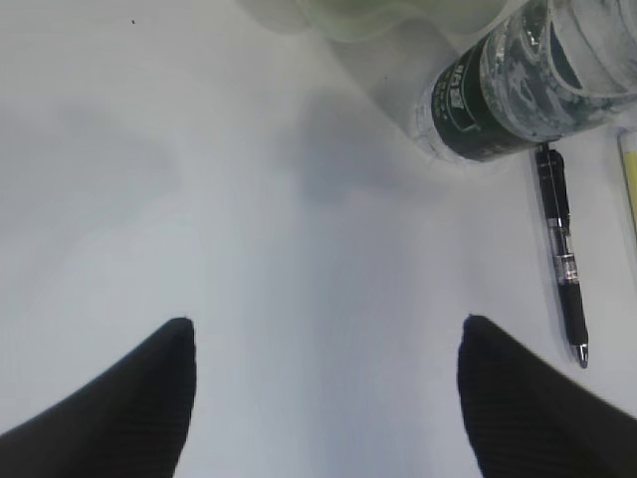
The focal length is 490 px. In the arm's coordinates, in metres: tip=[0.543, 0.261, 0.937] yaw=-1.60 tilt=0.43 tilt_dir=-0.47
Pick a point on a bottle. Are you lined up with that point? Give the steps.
Bottle: pixel (551, 74)
Spot straight below the gripper: (269, 284)
Offset right in the picture ≈ 0.088 m
Offset up in the picture ≈ 0.087 m
Picture right, in the arm's axes = (cos(yaw), sin(yaw)) = (cos(-1.60), sin(-1.60)) = (-0.029, -1.000)
Picture up, in the arm's axes = (-sin(yaw), cos(yaw)) = (1.000, -0.029)
Move = offset right × picture right + offset up × picture up = 0.088 × (-0.029, -1.000) + 0.087 × (1.000, -0.029) = (0.084, -0.091) m
New position = tip + move = (0.543, 0.261) + (0.084, -0.091) = (0.627, 0.170) m
Distance to move = √(0.084² + (-0.091)²) = 0.124 m
Lined up (within 0.02 m)? 0.124 ≥ 0.02, so no
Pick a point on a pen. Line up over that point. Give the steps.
Pen: pixel (549, 161)
Spot straight below the gripper: (269, 284)
Offset right in the picture ≈ 0.172 m
Offset up in the picture ≈ 0.075 m
Picture right, in the arm's axes = (cos(yaw), sin(yaw)) = (cos(-1.60), sin(-1.60)) = (-0.029, -1.000)
Picture up, in the arm's axes = (-sin(yaw), cos(yaw)) = (1.000, -0.029)
Move = offset right × picture right + offset up × picture up = 0.172 × (-0.029, -1.000) + 0.075 × (1.000, -0.029) = (0.070, -0.174) m
New position = tip + move = (0.543, 0.261) + (0.070, -0.174) = (0.613, 0.087) m
Distance to move = √(0.070² + (-0.174)²) = 0.188 m
Lined up to begin with (within 0.02 m)? 0.188 ≥ 0.02, so no
